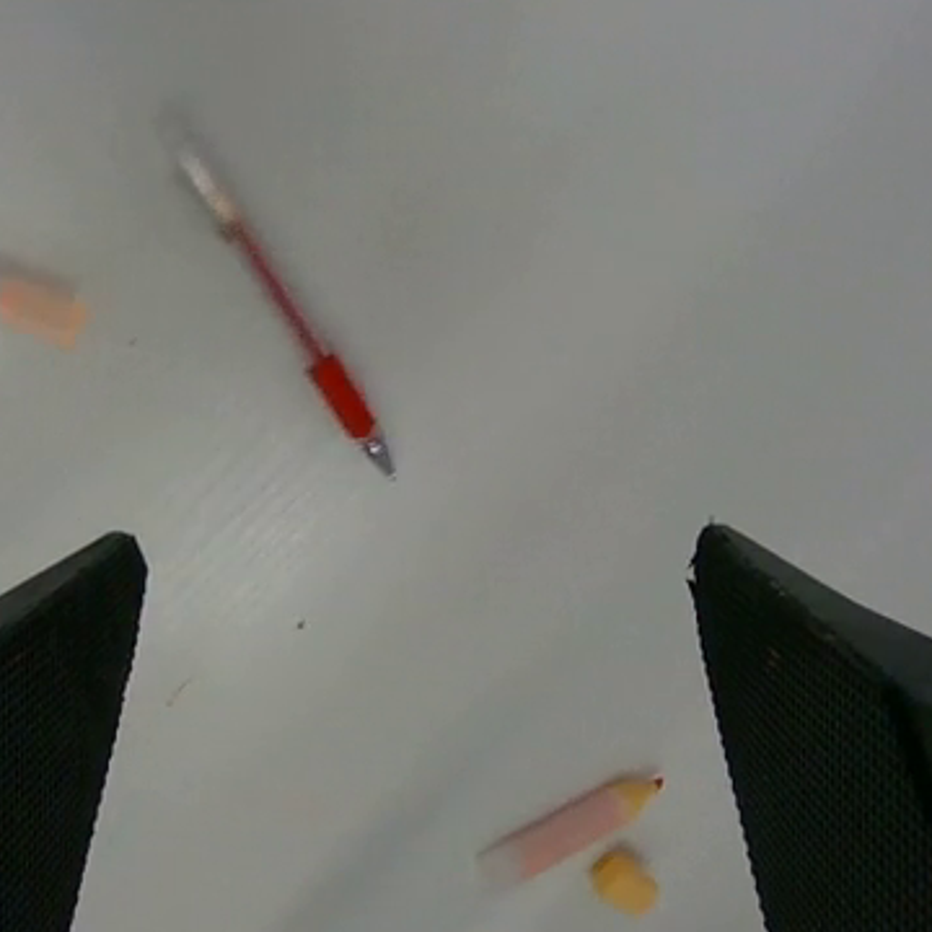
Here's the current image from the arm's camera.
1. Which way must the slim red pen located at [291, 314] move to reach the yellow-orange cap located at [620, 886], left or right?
right
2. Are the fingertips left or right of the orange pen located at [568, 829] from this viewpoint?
left
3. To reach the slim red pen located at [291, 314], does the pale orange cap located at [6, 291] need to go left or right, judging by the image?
right
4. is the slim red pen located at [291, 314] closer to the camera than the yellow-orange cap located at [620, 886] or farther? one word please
closer
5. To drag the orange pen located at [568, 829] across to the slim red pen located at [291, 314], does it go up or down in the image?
up
